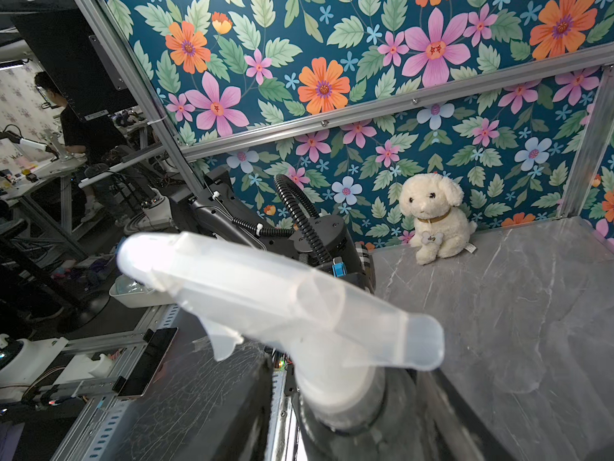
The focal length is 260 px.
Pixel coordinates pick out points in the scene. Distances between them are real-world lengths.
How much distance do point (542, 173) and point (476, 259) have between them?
27.9 cm

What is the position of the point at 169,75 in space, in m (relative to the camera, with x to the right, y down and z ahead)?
(-0.299, -0.318, 0.602)

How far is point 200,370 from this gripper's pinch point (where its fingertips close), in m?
0.69

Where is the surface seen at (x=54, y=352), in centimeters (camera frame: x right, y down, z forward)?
(-70.9, 32.1, 83.0)

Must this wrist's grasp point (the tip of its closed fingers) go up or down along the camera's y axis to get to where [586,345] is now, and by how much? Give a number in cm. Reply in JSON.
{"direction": "down", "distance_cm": 15.7}

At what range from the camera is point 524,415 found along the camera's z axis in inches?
15.86

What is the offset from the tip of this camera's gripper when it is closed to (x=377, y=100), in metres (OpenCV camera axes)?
(0.151, -0.323, 0.471)

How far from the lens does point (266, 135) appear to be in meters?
0.64

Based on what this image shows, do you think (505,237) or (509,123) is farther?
(505,237)

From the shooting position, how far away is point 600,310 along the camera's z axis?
46.9 centimetres

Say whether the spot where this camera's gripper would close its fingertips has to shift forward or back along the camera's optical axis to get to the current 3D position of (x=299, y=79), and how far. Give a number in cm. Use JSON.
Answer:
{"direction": "forward", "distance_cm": 47.6}

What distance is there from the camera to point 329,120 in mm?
589

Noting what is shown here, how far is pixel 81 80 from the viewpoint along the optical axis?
70.5cm

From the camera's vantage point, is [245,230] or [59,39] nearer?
[245,230]

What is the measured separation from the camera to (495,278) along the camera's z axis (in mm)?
591

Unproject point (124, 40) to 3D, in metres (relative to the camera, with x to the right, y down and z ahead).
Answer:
(-0.372, -0.365, 0.572)

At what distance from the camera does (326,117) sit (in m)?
0.58

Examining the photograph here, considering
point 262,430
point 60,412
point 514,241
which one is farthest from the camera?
point 60,412

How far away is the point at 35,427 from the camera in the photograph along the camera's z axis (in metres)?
0.71

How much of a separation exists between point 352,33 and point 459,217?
1.548 feet

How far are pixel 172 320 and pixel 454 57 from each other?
971mm

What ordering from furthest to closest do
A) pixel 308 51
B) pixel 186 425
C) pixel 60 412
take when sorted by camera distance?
pixel 60 412, pixel 186 425, pixel 308 51

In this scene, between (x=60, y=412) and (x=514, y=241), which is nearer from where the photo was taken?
(x=514, y=241)

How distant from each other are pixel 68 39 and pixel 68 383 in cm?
78.9

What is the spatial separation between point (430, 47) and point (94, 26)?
2.189 ft

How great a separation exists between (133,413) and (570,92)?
1.20 meters

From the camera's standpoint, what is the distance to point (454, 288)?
610 mm
